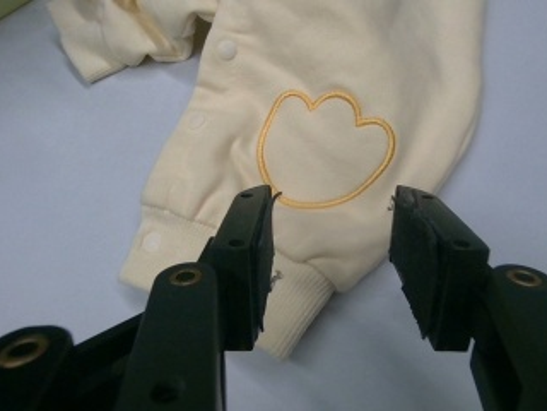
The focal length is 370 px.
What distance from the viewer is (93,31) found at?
8.95 inches

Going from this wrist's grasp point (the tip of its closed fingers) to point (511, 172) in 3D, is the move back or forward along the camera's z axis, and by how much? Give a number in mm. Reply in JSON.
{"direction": "forward", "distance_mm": 36}

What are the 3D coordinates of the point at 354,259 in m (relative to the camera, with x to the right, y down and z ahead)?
(0.030, 0.020, 0.133)

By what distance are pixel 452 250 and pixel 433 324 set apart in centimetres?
1.6

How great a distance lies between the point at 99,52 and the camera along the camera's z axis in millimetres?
229

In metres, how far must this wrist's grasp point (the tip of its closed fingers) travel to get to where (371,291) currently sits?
0.038

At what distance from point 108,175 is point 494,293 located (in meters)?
0.182

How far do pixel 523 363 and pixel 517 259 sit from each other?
10.0 centimetres

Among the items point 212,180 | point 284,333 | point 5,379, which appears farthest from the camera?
point 212,180

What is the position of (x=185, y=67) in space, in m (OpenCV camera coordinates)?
(-0.051, -0.080, 0.221)

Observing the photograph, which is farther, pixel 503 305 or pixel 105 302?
pixel 105 302

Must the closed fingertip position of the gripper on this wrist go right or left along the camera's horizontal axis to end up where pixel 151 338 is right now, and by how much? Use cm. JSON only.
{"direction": "left", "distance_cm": 3.6}

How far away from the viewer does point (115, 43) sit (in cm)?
21.8

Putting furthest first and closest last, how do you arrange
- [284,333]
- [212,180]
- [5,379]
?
[212,180] > [284,333] > [5,379]

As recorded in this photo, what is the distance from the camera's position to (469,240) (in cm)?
6.9

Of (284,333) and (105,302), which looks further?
(105,302)

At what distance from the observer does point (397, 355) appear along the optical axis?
0.421ft

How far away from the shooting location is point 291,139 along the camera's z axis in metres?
0.162

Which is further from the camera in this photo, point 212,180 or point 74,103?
point 74,103

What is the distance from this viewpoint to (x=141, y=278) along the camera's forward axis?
0.159m

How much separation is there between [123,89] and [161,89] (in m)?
0.023

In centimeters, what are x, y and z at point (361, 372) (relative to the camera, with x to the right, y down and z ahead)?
(3.1, 5.9, 12.9)

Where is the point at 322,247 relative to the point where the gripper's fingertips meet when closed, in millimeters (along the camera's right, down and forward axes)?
(0, 9, 22)

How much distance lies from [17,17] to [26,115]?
0.342 feet

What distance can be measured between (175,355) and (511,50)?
0.202 metres

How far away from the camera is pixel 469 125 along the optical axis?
6.06 inches

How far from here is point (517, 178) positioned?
14.5 centimetres
